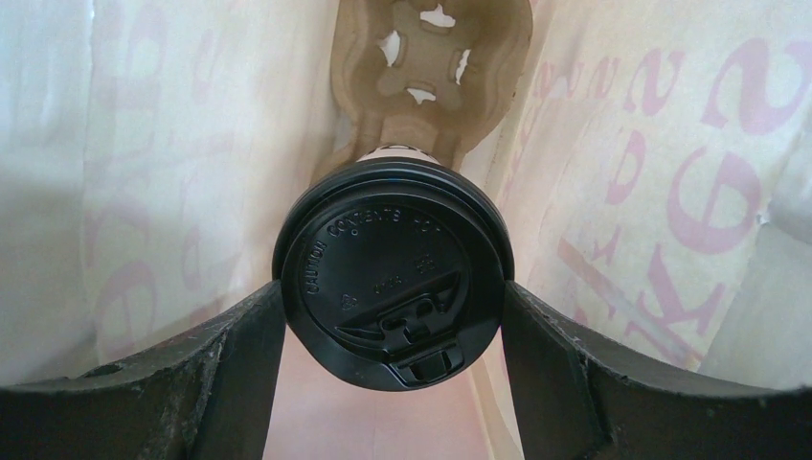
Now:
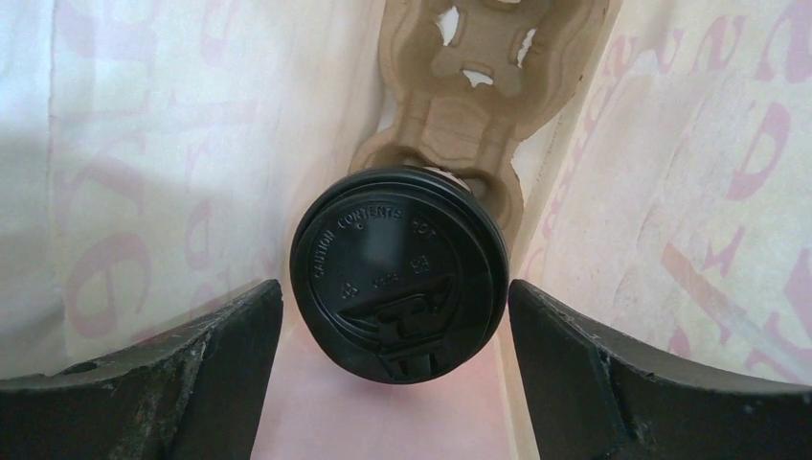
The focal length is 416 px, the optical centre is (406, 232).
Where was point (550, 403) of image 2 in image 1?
on the gripper
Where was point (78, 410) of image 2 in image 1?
on the gripper
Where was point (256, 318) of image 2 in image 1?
[265, 319]
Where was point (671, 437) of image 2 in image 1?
on the gripper
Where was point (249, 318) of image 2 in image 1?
[257, 319]
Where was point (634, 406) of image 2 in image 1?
on the gripper
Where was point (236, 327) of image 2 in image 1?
on the gripper
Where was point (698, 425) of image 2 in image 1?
on the gripper
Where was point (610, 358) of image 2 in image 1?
on the gripper
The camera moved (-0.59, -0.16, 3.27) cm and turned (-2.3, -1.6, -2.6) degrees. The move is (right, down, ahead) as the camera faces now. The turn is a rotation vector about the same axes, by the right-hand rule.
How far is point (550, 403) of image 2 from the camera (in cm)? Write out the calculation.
Match in image 1: it moves with the camera, so can't triangulate
Depth by eye ≈ 10.8 cm
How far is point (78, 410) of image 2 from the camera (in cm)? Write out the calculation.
Match in image 1: it moves with the camera, so can't triangulate
Depth by eye ≈ 5.5 cm
